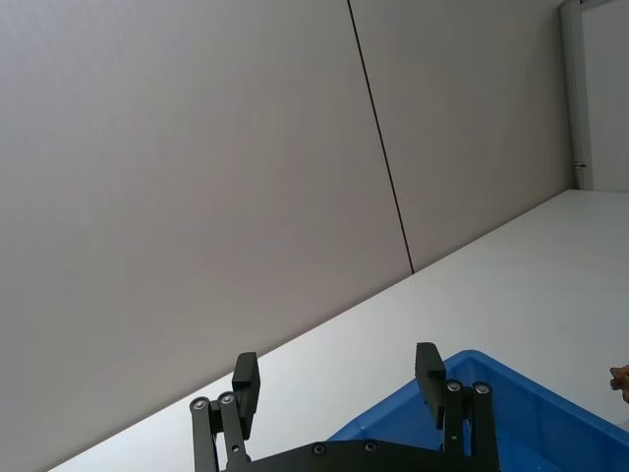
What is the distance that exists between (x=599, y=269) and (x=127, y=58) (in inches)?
25.71

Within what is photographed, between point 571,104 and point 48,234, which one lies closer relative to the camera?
point 48,234

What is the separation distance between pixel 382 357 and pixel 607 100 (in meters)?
0.609

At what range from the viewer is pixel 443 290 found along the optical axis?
0.581 metres

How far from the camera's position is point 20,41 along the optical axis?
1.283 ft

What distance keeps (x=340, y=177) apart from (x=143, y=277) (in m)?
0.300

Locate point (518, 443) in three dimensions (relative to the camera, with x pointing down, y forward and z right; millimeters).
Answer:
(175, 315, 166)

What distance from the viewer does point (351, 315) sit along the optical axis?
0.584m

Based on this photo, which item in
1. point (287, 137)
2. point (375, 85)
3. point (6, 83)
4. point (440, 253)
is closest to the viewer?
point (6, 83)

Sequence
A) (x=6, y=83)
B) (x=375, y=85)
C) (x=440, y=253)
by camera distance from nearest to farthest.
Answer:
(x=6, y=83)
(x=375, y=85)
(x=440, y=253)

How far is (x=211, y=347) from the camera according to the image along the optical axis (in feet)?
1.718

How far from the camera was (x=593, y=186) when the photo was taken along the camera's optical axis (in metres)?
0.747

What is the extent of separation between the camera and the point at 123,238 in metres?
0.457

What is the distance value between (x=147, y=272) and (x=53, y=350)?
131 mm

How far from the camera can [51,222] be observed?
42.3 cm

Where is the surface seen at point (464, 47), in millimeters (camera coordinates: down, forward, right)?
(-300, 632, 243)

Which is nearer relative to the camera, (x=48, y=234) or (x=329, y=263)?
(x=48, y=234)

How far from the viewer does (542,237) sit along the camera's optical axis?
2.125 feet

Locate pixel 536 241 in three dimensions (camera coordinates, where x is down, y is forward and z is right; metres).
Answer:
(0.019, 0.642, 0.367)

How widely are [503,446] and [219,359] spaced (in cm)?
35.8

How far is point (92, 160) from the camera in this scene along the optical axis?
433 mm

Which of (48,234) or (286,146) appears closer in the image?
(48,234)

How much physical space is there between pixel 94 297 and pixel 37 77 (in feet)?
0.807
